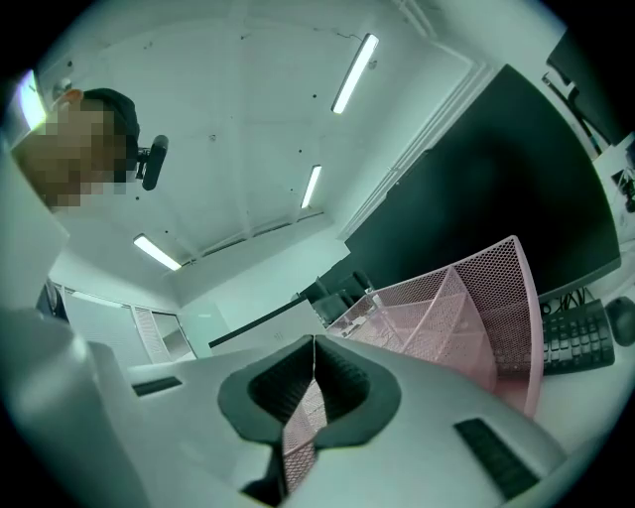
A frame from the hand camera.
Q1. What's the camera depth reading for the spot at 419,144?
A1. 6.2 feet.

Q2. what is distance of the spot at 188,191 to the camera
A2. 6.0 feet.

Q3. From the camera, how far is the spot at 399,255?
A3. 1.0 feet.

Q4. Estimate how far the spot at 387,174 lies from the spot at 433,137 in the physical scene.
A4. 3.4 feet.

Q5. Let me know the depth of the spot at 387,174.
A5. 8.1 feet.

Q6. distance from camera to the spot at 381,204?
A6. 1.0 feet.

Q7. The spot at 230,220: less than 4.5 feet from camera? Yes or no?
A7. No.

